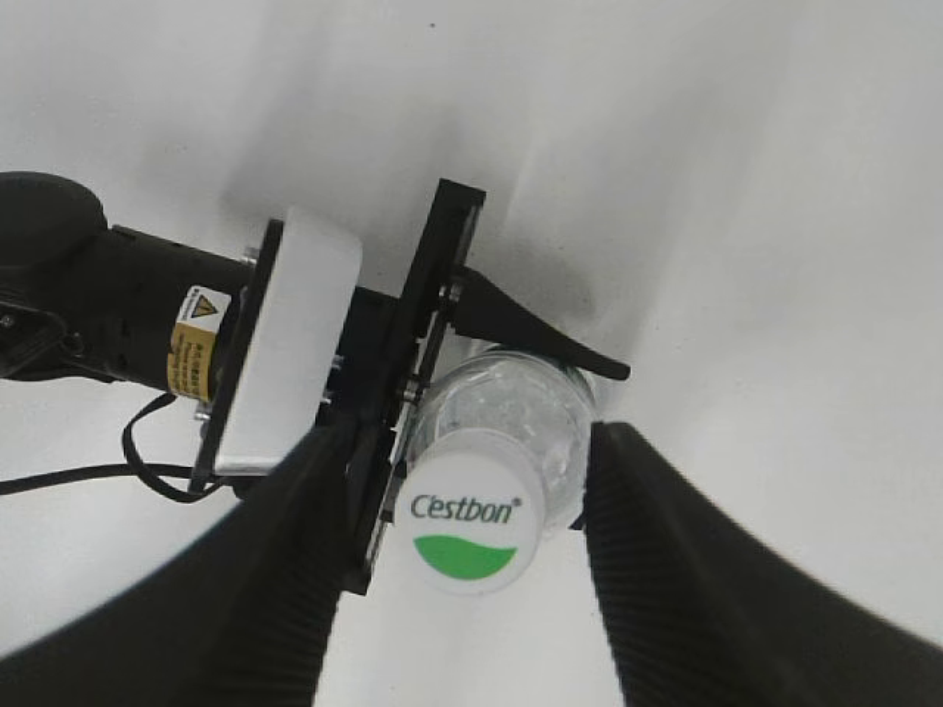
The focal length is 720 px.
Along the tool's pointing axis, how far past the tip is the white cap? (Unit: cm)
1.8 centimeters
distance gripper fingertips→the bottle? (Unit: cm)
3.0 centimeters
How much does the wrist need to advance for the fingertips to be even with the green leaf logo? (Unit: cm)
1.4 centimeters
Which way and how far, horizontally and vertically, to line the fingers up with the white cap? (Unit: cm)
0.0 centimeters to the right / 1.9 centimeters down
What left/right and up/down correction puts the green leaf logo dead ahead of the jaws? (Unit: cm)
0.1 centimeters to the left / 3.0 centimeters down
